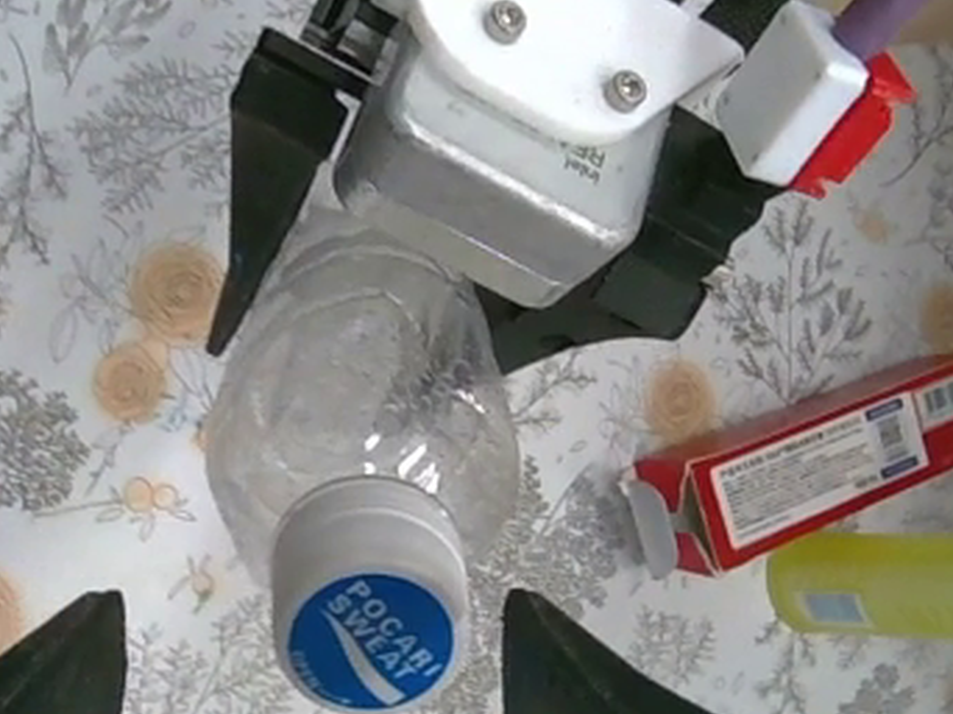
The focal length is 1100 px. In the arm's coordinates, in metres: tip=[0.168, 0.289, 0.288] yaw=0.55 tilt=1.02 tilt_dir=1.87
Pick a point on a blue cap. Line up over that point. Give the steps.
Blue cap: pixel (372, 628)
Where the gripper would land: (263, 614)
Offset right in the picture: about 0.017 m
Offset up in the picture: about -0.002 m
Picture right, in the arm's axes = (cos(yaw), sin(yaw)) = (cos(0.55), sin(0.55)) = (0.853, 0.523)
Picture up, in the arm's axes = (-sin(yaw), cos(yaw)) = (-0.523, 0.853)
Move = offset right * picture right + offset up * picture up = 0.017 * (0.853, 0.523) + (-0.002) * (-0.523, 0.853) = (0.016, 0.007) m
New position = tip + move = (0.168, 0.289) + (0.016, 0.007) = (0.184, 0.296) m
Length of the move = sqrt(0.016^2 + 0.007^2) = 0.017 m
Lined up before the move (within 0.02 m)? 0.017 < 0.02, so yes
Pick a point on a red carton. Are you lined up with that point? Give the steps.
Red carton: pixel (809, 461)
Where the gripper would land: (263, 614)
Offset right in the picture: about 0.321 m
Offset up in the picture: about 0.057 m
Picture right, in the arm's axes = (cos(yaw), sin(yaw)) = (cos(0.55), sin(0.55)) = (0.853, 0.523)
Picture up, in the arm's axes = (-sin(yaw), cos(yaw)) = (-0.523, 0.853)
Move = offset right * picture right + offset up * picture up = 0.321 * (0.853, 0.523) + 0.057 * (-0.523, 0.853) = (0.244, 0.217) m
New position = tip + move = (0.168, 0.289) + (0.244, 0.217) = (0.412, 0.506) m
Length of the move = sqrt(0.244^2 + 0.217^2) = 0.327 m
Lined up (within 0.02 m)? 0.327 >= 0.02, so no
